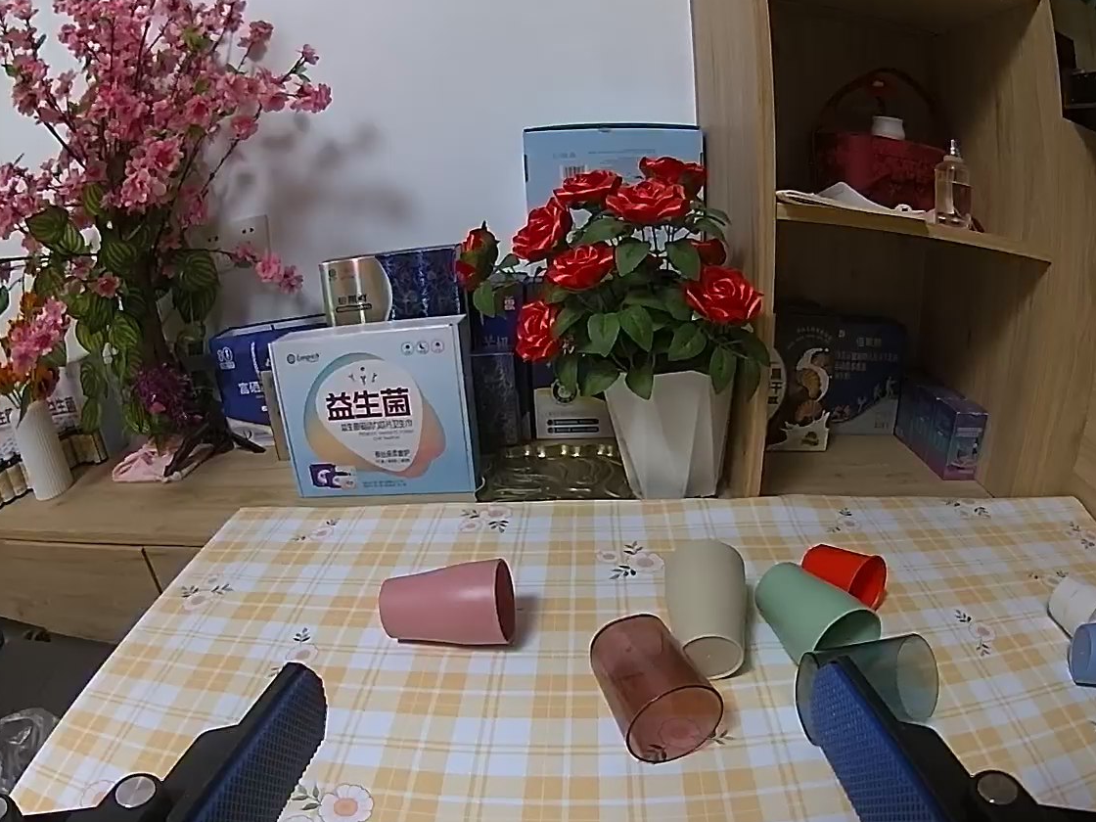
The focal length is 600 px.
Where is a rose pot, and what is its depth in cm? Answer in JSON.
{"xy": [666, 435], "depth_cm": 70.9}
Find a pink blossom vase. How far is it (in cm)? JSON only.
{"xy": [46, 449], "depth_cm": 87.3}
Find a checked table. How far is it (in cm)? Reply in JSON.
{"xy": [470, 820], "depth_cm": 34.4}
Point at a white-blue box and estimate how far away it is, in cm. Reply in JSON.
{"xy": [372, 409], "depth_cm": 78.1}
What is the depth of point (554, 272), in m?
0.565
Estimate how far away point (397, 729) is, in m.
0.416
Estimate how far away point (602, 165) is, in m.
0.807
